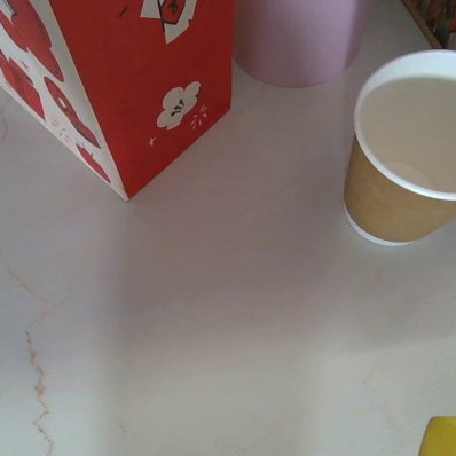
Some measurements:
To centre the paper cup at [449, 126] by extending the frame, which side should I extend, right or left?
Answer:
right
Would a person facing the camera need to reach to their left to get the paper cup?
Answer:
yes
